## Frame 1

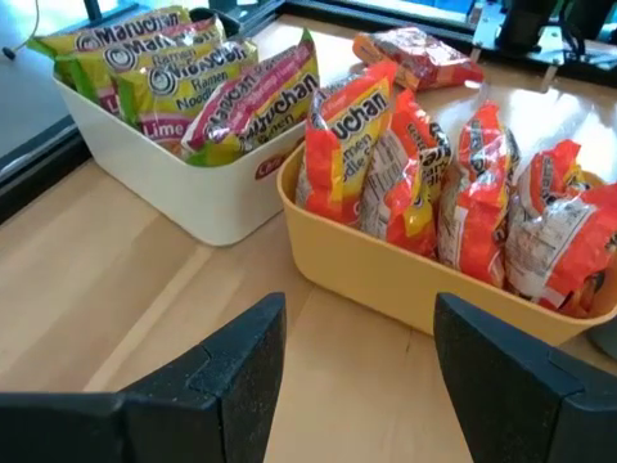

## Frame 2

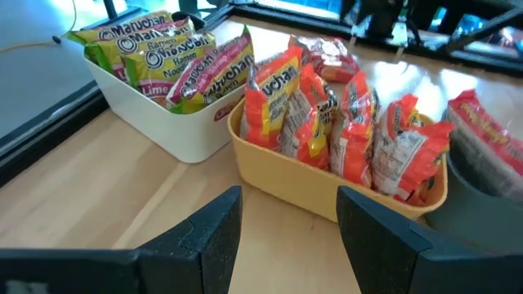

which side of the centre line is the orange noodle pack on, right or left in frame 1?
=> Right.
